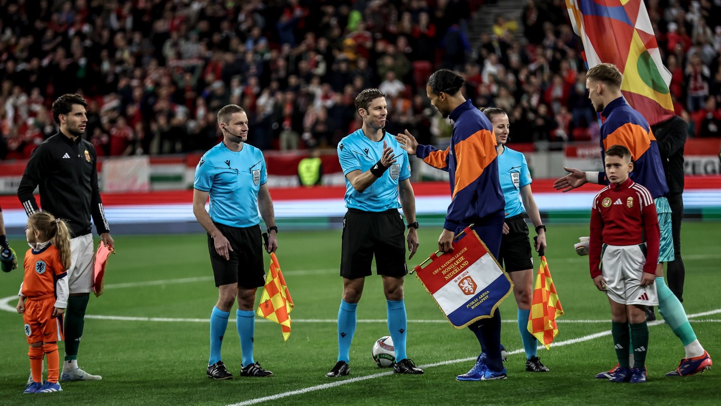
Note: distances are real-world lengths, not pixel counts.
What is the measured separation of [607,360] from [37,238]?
4.81 meters

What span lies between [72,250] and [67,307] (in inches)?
21.4

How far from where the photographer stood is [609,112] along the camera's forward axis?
13383 millimetres

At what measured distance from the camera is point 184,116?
51531mm

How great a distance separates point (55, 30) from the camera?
63031 mm

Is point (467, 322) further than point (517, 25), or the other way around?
point (517, 25)

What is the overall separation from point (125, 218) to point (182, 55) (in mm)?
13743

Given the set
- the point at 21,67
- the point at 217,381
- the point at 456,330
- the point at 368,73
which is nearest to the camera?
the point at 217,381

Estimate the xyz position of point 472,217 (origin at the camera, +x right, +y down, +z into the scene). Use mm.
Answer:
(827, 106, 13258)

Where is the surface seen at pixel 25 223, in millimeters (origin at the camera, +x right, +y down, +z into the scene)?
(-8312, 496, 44625)

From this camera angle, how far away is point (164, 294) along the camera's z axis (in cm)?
2584

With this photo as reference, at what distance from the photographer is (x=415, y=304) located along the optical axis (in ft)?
74.6

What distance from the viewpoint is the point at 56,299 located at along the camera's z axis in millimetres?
14047

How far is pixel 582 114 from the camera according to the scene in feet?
140

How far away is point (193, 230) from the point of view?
4481 cm

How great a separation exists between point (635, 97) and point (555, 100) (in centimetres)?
2853

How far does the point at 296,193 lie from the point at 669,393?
31.5 m

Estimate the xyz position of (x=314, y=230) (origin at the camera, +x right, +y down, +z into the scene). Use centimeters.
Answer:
(-112, 66, 4372)

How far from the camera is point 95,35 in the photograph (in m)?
62.0

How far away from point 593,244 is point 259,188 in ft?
12.4

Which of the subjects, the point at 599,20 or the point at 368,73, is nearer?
the point at 599,20

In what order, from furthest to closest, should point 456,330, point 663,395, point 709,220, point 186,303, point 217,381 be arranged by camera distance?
point 709,220, point 186,303, point 456,330, point 217,381, point 663,395
